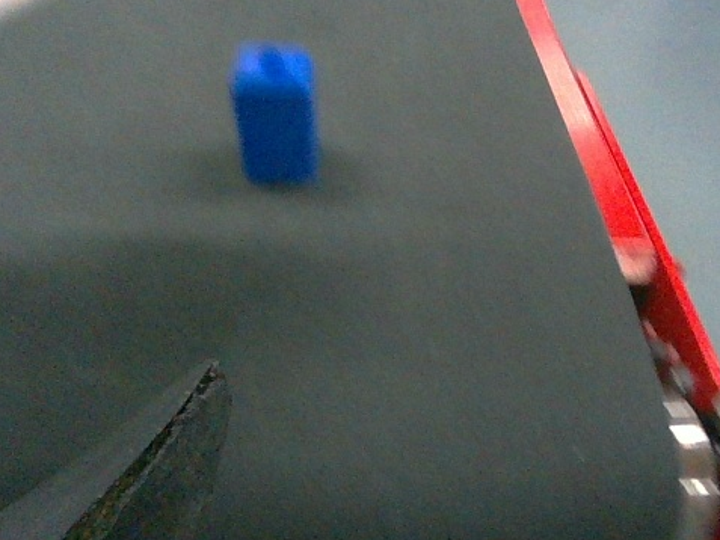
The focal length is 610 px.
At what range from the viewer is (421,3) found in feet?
1.996

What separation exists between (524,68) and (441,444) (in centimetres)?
37.1

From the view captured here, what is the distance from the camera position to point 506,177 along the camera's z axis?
40.8cm

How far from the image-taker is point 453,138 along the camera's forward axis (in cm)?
43.9

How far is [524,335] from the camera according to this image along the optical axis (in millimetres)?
317

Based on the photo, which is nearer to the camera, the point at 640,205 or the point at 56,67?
the point at 640,205

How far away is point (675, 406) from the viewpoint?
29.6 centimetres

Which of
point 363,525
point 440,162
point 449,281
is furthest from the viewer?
point 440,162

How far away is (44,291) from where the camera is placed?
1.098ft

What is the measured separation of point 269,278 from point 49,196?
155mm

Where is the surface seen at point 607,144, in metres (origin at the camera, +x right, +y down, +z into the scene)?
(0.196, -0.100, 0.461)

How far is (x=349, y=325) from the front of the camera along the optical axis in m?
0.319

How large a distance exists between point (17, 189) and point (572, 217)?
34.8 cm

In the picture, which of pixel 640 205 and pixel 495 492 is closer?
pixel 495 492

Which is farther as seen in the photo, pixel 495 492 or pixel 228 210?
pixel 228 210

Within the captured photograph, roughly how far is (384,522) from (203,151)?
268 millimetres

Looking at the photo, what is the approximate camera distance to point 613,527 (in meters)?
0.270

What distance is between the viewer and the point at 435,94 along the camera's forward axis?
484 mm

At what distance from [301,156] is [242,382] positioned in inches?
5.91

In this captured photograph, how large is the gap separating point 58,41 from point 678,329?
52.5 cm

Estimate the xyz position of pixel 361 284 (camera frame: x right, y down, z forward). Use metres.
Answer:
(0.001, 0.008, 0.338)

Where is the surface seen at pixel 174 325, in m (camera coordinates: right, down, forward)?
(-0.094, 0.028, 0.319)

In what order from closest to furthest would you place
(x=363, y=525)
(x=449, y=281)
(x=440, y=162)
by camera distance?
(x=363, y=525)
(x=449, y=281)
(x=440, y=162)
